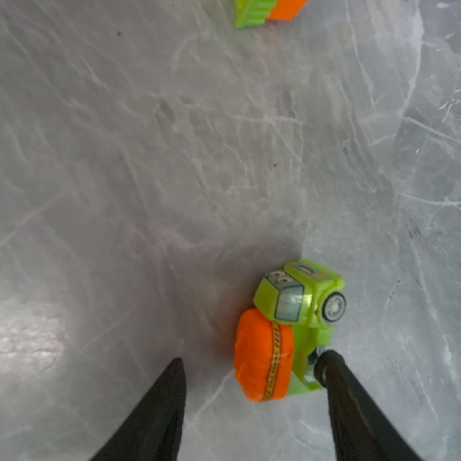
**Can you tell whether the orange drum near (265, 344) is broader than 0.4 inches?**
Yes

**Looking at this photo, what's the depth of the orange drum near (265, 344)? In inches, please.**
3.6 inches

